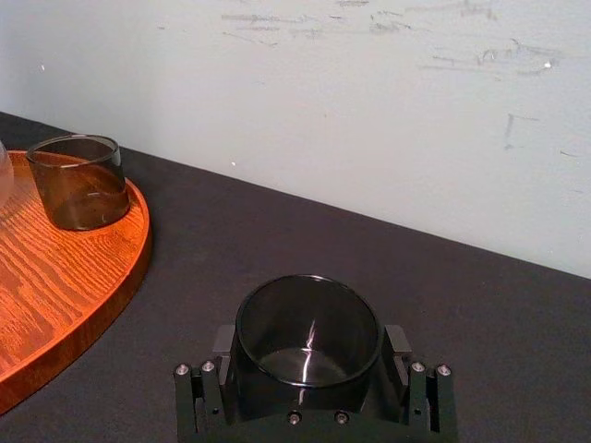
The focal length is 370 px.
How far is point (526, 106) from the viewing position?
27.6 cm

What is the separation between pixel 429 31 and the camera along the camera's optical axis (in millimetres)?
280

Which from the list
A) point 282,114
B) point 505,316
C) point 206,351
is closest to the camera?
point 206,351

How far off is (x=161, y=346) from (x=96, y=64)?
1.249 ft

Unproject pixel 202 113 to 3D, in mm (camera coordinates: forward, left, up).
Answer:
(403, 105, 127)

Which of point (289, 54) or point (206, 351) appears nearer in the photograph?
point (206, 351)

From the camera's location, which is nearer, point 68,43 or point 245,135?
point 245,135

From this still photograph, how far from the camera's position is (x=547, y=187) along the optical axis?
29.5 cm

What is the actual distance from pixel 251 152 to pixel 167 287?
19.2 centimetres

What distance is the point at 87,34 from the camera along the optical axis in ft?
1.380

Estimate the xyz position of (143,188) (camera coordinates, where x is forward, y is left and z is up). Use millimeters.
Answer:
(380, 161, 40)

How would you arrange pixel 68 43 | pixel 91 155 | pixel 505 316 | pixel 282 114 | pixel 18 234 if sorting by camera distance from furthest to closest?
pixel 68 43, pixel 282 114, pixel 91 155, pixel 18 234, pixel 505 316

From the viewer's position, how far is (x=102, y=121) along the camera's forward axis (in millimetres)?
474

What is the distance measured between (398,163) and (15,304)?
31.4 centimetres

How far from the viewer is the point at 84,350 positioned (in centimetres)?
21.0

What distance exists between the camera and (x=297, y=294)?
0.644ft

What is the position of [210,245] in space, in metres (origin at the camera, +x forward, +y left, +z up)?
(0.306, 0.074, -0.015)

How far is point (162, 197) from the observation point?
0.368 metres

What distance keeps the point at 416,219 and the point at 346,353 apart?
19.8cm

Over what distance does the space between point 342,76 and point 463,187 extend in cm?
14.7

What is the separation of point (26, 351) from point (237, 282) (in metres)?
0.131

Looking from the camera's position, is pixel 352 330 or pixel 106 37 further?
pixel 106 37

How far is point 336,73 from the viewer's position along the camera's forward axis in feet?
1.063
